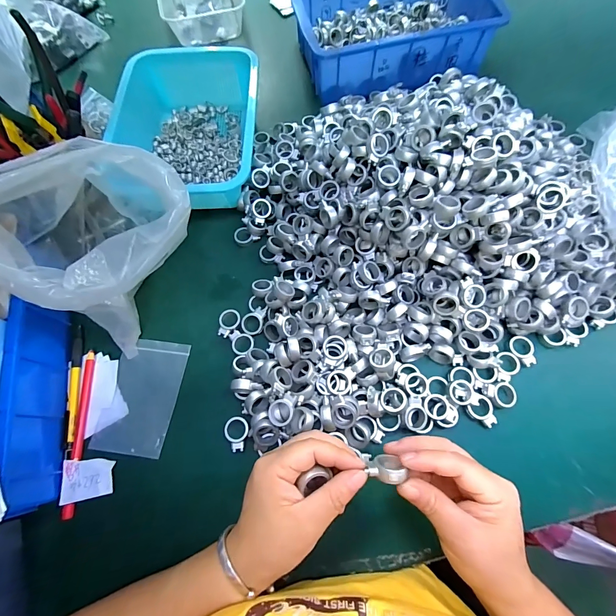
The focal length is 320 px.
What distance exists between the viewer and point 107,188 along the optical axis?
1.111 feet

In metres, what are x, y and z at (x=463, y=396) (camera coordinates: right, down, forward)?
(0.167, 0.095, 0.339)

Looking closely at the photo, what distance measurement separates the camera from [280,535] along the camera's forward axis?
0.214 metres

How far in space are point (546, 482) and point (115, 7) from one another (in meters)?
1.022

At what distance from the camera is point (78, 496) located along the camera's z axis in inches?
12.67

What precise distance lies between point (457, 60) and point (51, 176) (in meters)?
0.576

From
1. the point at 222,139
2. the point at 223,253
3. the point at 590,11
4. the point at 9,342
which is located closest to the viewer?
the point at 9,342

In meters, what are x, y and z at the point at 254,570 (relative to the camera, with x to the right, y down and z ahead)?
(-0.036, 0.179, 0.216)

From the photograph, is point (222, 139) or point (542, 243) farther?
point (222, 139)

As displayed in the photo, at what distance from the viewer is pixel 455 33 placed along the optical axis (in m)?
0.463

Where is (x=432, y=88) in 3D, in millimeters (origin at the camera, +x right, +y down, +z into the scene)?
(155, -273, 395)

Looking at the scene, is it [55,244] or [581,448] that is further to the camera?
[55,244]

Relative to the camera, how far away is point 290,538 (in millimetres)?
215

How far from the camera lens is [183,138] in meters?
0.481

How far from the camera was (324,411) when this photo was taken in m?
0.319

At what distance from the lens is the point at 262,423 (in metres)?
0.318

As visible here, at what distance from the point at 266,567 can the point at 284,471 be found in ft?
0.202

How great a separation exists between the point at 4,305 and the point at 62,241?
0.314ft

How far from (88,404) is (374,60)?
1.978 ft

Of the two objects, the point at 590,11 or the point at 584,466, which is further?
the point at 590,11

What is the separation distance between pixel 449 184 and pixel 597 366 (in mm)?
261

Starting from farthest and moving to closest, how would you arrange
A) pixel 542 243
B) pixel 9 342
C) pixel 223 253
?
1. pixel 223 253
2. pixel 542 243
3. pixel 9 342

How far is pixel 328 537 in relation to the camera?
0.309m
